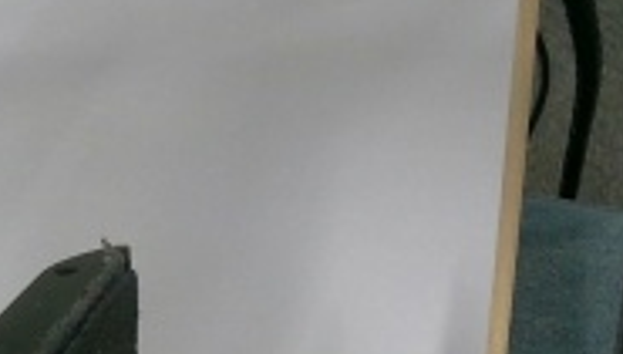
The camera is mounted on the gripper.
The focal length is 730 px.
camera depth of the spot at (409, 106) ... 203 mm.
viewer distance to the spot at (163, 268) ... 170 mm.
distance from camera to the spot at (318, 160) ... 191 mm.
camera range to the spot at (277, 139) ... 195 mm.
lens-to-spot at (601, 5) distance ... 1318 mm.
the spot at (8, 210) range from camera ... 180 mm.
